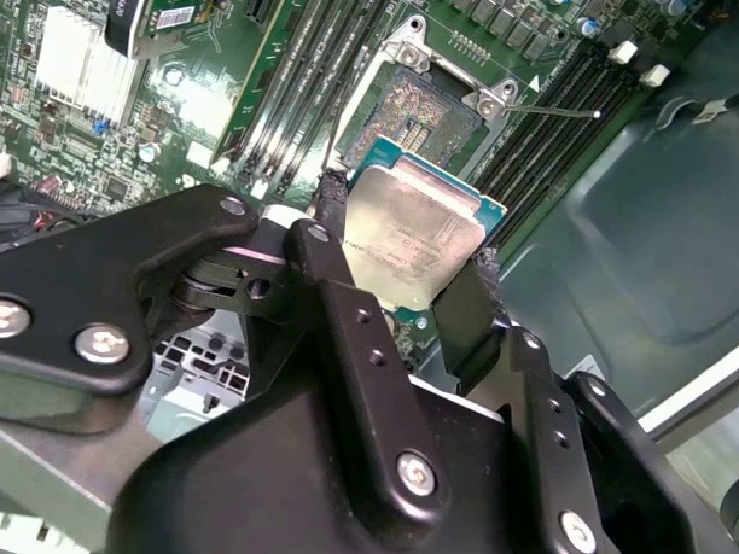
Prompt: Of pixel 307,30 and the cpu at 413,229, which has the smaller depth?
Response: cpu at 413,229

Prompt: Measure pixel 176,303 to the cpu at 413,229, straight line. Measure in inches. Digits only.
Response: 2.8

Prompt: How far back from the lens is pixel 342,314 (inches)? Digits only.
Response: 3.3

